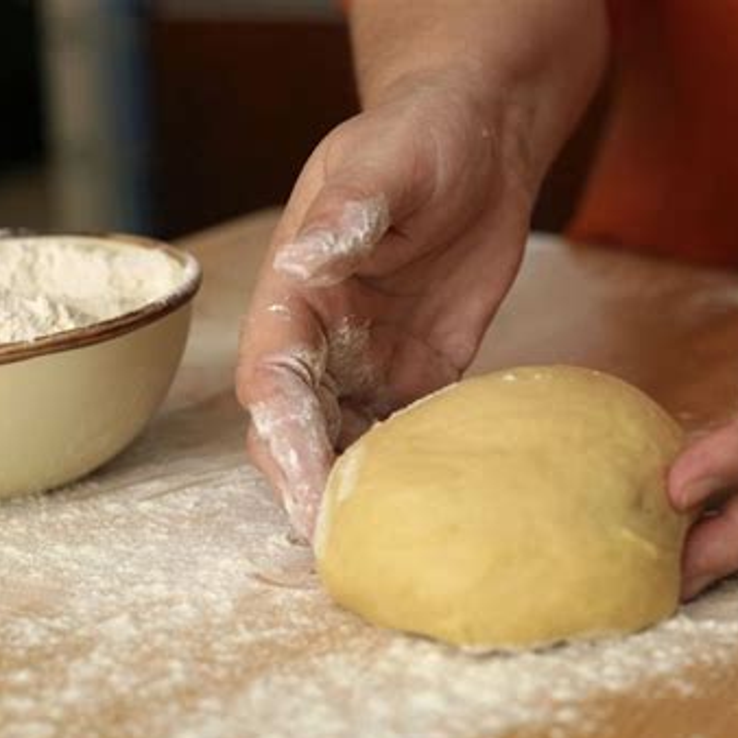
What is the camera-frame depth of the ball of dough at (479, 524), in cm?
76.1
